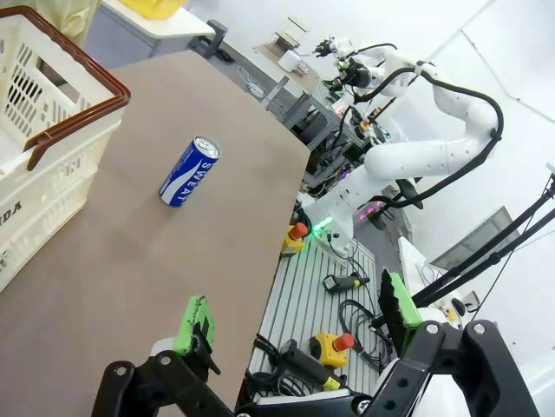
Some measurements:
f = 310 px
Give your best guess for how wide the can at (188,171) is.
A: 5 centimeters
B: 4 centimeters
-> A
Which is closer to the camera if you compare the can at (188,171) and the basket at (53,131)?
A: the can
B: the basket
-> B
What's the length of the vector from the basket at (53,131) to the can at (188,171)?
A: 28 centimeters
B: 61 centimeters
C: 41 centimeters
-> A
